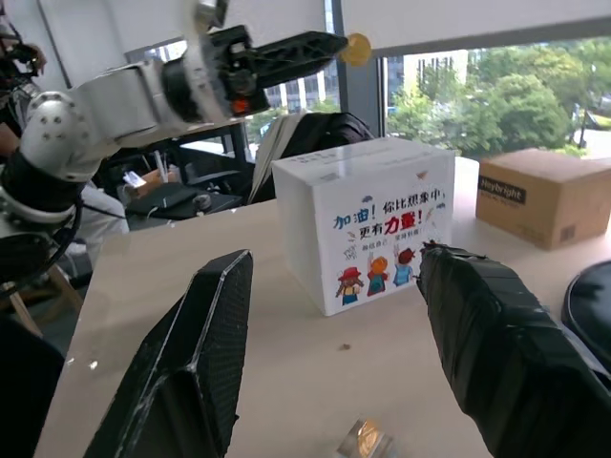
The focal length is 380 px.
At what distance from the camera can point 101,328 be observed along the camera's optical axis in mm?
424

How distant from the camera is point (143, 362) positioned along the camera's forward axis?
2.50 inches

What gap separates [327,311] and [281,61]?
248mm

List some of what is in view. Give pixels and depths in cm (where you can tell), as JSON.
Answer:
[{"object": "white box", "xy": [368, 218], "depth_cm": 37.4}, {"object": "gold coin", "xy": [358, 49]}]

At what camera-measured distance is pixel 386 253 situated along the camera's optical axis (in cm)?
40.1

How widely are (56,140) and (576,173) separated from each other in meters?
0.555

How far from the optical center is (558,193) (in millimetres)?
441

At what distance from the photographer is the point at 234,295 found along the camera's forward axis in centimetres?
8.4

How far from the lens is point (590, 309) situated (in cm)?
33.2

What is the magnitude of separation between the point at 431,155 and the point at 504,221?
22.5 centimetres

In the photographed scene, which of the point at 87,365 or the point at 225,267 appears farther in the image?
the point at 87,365

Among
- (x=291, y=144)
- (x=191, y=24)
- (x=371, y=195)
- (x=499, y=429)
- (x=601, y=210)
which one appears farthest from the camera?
(x=291, y=144)

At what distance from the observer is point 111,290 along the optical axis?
19.84 inches

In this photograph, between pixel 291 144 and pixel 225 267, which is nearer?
pixel 225 267

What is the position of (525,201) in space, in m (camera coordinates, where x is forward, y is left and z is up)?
(0.484, -0.298, 0.036)

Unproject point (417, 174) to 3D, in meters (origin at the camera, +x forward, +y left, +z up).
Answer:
(0.378, -0.121, 0.056)

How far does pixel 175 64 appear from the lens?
0.949 feet
